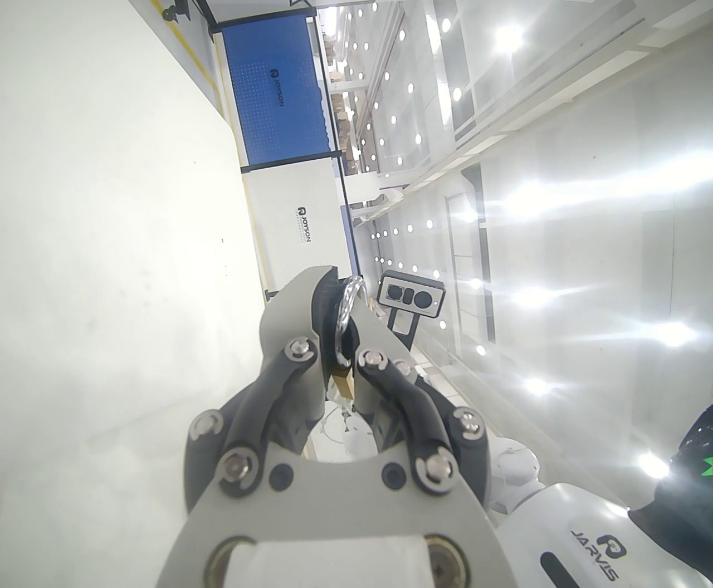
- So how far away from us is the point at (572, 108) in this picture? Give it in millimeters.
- Looks like 3011 mm.
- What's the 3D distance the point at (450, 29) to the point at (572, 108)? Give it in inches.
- Estimated: 94.8 in.
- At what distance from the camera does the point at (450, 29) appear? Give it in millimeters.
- 3931 mm from the camera.
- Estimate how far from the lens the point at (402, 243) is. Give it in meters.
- Around 7.140 m.
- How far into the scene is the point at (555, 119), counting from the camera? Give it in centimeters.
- About 324.0 cm from the camera.
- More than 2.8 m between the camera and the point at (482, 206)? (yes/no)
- yes
